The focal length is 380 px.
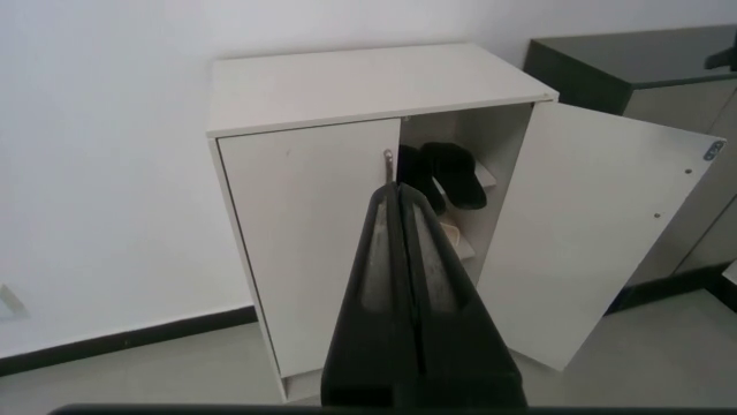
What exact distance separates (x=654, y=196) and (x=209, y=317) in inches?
43.18

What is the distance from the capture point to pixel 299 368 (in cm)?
87.9

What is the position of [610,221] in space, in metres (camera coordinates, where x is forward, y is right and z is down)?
(0.665, 0.433, 0.015)

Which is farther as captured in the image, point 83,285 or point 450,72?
point 83,285

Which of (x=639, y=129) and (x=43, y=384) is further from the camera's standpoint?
(x=43, y=384)

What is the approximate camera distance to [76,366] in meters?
1.04

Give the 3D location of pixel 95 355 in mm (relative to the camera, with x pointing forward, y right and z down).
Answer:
(1059, -764, 400)

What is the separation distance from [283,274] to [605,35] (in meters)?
0.91

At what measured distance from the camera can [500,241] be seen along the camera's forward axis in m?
0.79

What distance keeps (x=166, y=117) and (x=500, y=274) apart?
770mm

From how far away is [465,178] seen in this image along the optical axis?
76.7 cm

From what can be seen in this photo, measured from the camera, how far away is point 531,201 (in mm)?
709

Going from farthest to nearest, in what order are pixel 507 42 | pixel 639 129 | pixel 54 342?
pixel 54 342 → pixel 507 42 → pixel 639 129

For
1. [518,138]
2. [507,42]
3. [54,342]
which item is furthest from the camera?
[54,342]

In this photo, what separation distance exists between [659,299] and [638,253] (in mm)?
954

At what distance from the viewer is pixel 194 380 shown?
1034 millimetres

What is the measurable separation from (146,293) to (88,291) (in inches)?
5.03

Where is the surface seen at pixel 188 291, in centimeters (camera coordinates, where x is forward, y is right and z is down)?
(102.2, -48.3, 21.0)

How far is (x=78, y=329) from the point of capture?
39.32 inches

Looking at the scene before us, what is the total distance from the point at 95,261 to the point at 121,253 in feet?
0.20

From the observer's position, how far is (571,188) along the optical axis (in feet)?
2.17

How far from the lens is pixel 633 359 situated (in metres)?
1.24

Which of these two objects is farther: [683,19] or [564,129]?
[683,19]
